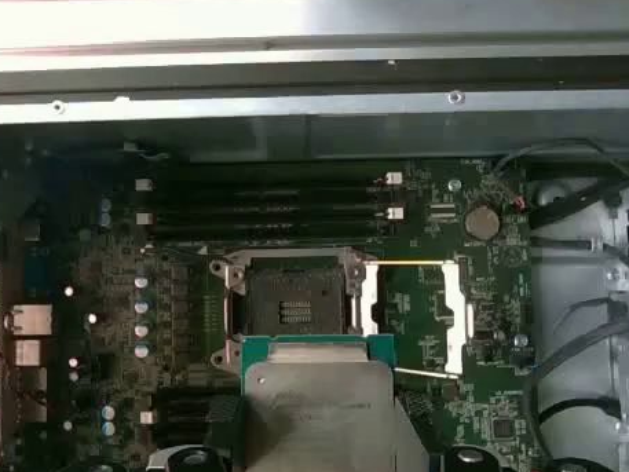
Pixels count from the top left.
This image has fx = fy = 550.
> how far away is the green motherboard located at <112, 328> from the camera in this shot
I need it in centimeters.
Close to 32.9 cm.
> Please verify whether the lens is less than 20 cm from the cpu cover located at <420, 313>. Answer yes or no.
No.
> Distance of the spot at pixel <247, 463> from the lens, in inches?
The depth is 6.2 in.
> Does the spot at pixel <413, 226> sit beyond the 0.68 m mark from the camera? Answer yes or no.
No.
